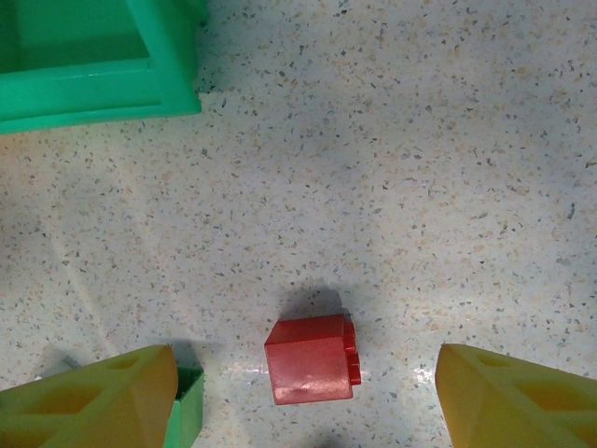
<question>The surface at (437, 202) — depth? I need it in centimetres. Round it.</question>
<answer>19 cm</answer>
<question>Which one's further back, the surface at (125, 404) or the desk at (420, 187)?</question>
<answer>the desk at (420, 187)</answer>
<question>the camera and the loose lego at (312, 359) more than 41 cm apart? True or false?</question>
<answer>false</answer>
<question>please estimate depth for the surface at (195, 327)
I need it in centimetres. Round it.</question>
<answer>21 cm</answer>
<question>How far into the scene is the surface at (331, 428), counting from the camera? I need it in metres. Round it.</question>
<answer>0.21 m</answer>
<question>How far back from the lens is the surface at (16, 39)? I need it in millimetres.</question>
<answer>200 mm</answer>
